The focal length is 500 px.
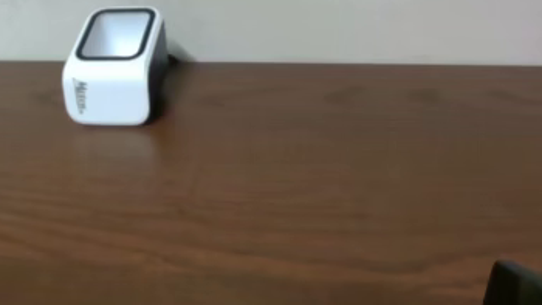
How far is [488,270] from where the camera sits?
1.095 ft

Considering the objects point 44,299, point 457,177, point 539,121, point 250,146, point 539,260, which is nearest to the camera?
point 44,299

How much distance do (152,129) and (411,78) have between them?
0.963 feet

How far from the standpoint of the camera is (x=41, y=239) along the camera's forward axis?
0.357 m

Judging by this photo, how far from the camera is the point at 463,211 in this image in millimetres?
384

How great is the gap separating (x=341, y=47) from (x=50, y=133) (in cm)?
34.5

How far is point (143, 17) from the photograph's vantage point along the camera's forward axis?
51.7cm

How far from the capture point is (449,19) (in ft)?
1.896

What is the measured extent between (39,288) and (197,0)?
15.29 inches

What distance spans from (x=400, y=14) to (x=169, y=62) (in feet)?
0.928

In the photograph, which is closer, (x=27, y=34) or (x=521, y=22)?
(x=521, y=22)

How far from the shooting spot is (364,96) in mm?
540

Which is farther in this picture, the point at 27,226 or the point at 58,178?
the point at 58,178

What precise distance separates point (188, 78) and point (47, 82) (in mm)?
175

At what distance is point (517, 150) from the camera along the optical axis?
1.475ft

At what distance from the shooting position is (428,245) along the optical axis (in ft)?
1.161

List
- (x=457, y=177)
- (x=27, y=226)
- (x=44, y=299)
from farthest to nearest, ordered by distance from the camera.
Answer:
(x=457, y=177), (x=27, y=226), (x=44, y=299)

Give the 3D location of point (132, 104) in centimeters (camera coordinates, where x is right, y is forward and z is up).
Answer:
(-13.5, 47.7, 4.7)

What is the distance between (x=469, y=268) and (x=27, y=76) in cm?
54.3

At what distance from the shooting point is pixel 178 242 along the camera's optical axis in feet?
1.169

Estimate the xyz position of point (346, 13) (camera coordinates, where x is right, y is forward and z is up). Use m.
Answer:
(0.085, 0.583, 0.161)

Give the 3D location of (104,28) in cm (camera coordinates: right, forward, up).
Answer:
(-17.5, 50.9, 13.0)

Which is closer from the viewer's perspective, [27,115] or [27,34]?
[27,115]
